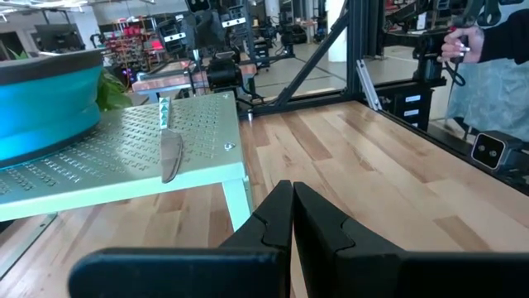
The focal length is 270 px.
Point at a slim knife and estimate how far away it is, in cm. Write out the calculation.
Position in the image: (171, 141)
Edge pixels: (160, 140), (182, 139)
Size in the image = √((182 - 160)² + (140 - 139)²) = 22 px
Physical size ≈ 2.0 cm
Distance = focal length · physical size / size in the image = 270 · 2.0 / 22 = 24.5 cm
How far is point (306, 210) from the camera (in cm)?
8.0
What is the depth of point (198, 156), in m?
0.20
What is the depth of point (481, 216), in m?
0.32
